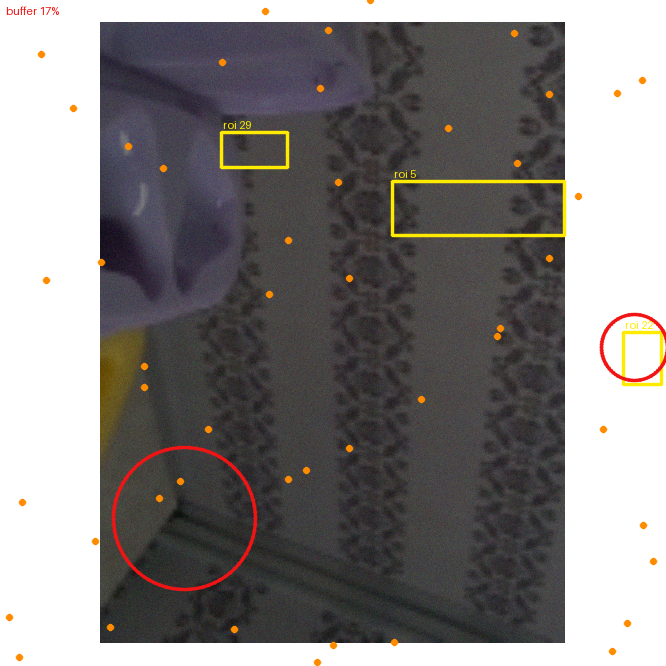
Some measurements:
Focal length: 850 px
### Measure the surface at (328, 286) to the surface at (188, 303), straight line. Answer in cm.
59 cm.

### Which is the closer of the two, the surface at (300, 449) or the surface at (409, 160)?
The surface at (409, 160).

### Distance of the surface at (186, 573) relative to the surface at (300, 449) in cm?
22 cm.

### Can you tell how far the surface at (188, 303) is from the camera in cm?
8 cm.

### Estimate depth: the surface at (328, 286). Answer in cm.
67 cm.

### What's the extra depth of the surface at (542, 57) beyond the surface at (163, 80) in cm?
40 cm.

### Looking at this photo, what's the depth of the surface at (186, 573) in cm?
94 cm.

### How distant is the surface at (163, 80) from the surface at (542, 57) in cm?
44 cm.

